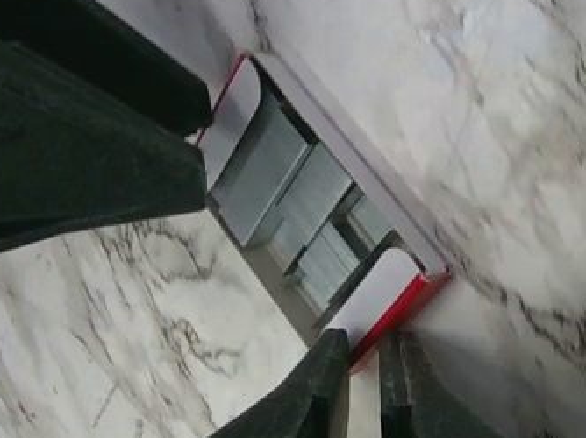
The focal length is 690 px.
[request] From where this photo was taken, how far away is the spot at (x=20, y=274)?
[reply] 28.2 centimeters or so.
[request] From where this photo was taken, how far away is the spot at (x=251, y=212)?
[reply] 17.6 centimeters or so.
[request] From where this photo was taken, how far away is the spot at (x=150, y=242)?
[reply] 21.5 centimeters or so.
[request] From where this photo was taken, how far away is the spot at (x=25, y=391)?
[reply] 29.8 centimeters or so.
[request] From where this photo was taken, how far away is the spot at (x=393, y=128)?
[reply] 14.4 centimeters or so.
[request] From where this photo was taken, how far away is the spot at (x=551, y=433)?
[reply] 12.7 centimeters or so.
